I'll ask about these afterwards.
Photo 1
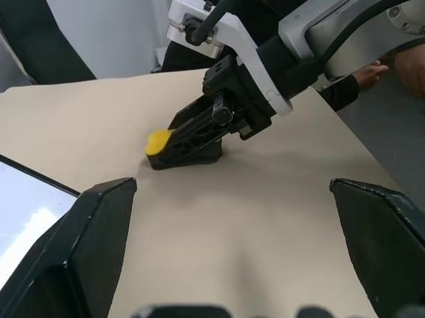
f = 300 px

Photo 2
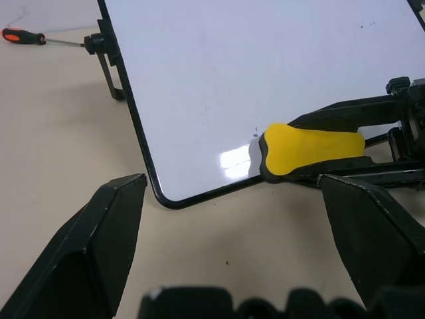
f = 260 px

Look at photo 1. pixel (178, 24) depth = 200 mm
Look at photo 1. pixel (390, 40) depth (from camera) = 198 mm
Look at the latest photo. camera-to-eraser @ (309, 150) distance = 167 mm
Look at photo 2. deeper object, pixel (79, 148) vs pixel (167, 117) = pixel (79, 148)
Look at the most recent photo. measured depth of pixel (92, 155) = 209 mm
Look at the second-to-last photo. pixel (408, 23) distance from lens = 189 mm
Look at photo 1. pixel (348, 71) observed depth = 214 mm
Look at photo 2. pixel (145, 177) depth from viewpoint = 108 mm
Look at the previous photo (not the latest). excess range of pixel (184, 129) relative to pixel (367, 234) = 177 mm
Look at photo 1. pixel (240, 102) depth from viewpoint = 236 mm
